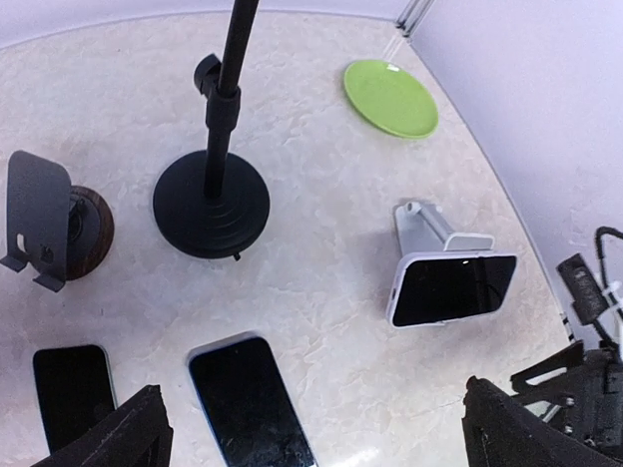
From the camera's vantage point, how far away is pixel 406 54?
1.838 ft

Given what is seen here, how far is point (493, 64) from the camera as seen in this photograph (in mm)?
517

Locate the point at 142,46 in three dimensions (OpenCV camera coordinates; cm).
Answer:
(-22.5, -24.9, 38.7)

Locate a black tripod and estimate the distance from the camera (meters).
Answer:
(212, 204), 0.312 meters

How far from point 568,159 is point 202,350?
56.5cm

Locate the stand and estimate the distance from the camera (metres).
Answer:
(430, 225), 0.347 metres

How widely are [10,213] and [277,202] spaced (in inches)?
9.97

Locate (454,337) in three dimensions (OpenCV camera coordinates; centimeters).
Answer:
(15.9, 11.6, 35.8)

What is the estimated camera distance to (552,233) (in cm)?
50.0

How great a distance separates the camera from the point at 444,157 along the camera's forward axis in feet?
1.55

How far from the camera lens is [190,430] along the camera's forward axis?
246mm

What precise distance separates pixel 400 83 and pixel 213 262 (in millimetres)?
385

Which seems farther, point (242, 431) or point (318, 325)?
point (318, 325)

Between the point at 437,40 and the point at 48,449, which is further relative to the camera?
the point at 437,40

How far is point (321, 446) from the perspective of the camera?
0.892 feet

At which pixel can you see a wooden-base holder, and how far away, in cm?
[51,227], 21.5 cm

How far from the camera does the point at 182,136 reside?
1.156 ft

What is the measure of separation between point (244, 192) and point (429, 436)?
1.008 feet

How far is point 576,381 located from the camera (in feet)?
0.58

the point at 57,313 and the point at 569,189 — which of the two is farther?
the point at 569,189
